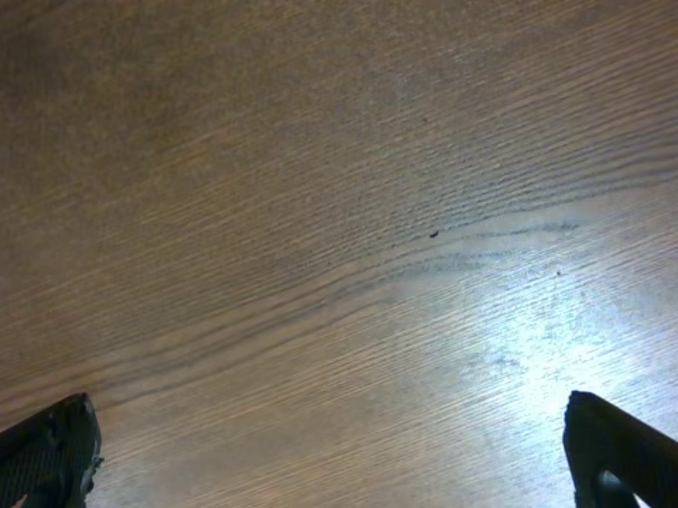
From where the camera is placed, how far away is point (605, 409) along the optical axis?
8.5 cm

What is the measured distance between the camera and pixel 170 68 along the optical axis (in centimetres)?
18.3

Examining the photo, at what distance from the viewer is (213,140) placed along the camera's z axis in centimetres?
19.3

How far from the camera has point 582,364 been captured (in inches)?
9.80

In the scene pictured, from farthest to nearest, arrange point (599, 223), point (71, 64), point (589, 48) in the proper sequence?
point (599, 223), point (589, 48), point (71, 64)

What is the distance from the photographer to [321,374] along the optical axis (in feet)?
0.759

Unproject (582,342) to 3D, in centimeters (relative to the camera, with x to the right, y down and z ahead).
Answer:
(12.8, 4.6, 24.5)

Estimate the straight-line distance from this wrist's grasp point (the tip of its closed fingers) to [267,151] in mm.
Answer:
132

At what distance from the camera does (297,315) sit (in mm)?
220

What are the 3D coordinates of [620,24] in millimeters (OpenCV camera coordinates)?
(121, -99, 201)

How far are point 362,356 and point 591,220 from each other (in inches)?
5.08

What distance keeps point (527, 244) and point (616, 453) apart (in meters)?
0.156

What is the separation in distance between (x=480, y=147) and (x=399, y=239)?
0.180 ft

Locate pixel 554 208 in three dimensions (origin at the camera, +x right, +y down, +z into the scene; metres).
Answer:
(0.102, -0.022, 0.221)

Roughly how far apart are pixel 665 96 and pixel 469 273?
0.387 feet

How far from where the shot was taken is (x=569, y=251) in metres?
0.228

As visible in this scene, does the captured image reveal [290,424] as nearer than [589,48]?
No

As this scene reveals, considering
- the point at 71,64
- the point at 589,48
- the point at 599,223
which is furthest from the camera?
the point at 599,223

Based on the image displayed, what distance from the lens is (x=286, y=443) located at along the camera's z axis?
241mm

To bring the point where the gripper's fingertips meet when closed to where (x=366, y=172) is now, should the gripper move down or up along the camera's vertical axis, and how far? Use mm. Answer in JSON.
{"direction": "up", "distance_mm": 71}

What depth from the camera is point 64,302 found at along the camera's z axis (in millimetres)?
204

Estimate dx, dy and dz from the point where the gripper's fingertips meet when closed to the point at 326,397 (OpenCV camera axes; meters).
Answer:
(-0.002, 0.039, 0.141)

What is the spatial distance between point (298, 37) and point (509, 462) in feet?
0.811

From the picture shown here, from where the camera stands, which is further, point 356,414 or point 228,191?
point 356,414

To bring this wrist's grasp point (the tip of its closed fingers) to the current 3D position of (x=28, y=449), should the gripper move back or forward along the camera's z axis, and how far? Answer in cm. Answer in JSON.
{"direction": "back", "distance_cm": 2.3}

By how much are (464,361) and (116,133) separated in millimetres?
197

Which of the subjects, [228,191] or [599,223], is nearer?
[228,191]
